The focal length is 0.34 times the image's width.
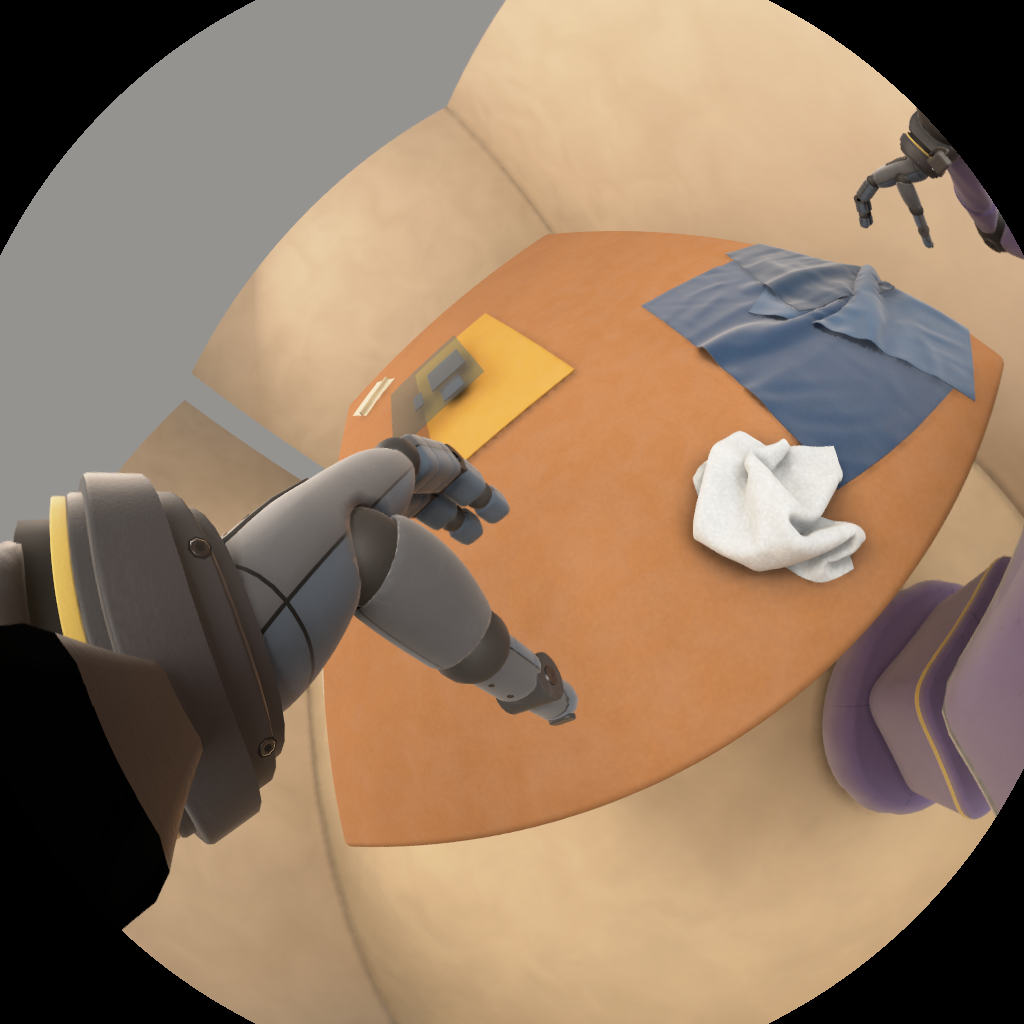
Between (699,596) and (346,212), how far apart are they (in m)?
3.01

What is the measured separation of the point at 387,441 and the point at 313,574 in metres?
0.07

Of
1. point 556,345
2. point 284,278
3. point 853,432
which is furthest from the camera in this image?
point 284,278

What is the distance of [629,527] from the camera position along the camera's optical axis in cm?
34.7

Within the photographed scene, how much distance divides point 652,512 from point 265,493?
3346 mm

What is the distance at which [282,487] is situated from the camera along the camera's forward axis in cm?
288.6

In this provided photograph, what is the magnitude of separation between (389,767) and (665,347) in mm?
719

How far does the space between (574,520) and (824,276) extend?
22.34 inches

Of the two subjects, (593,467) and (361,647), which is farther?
(361,647)

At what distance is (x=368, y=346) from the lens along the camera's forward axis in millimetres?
2443

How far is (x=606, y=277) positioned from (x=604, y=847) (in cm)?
152.3

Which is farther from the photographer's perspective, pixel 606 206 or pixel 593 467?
pixel 606 206

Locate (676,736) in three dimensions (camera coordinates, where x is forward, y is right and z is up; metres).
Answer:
(0.220, 0.136, -0.185)

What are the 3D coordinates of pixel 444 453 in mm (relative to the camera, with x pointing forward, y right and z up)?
(139, -28, 24)

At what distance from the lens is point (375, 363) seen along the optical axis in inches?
100.79

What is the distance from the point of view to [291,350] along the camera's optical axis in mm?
2204

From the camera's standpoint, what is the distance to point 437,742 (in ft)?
1.14

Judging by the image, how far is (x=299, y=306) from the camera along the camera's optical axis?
200.4 centimetres

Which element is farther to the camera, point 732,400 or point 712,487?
point 732,400

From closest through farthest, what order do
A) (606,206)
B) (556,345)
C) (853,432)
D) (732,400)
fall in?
(853,432) → (732,400) → (556,345) → (606,206)

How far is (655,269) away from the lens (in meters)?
0.56

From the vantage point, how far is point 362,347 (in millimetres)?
2430

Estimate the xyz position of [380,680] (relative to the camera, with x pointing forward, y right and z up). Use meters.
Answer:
(0.454, -0.199, -0.255)
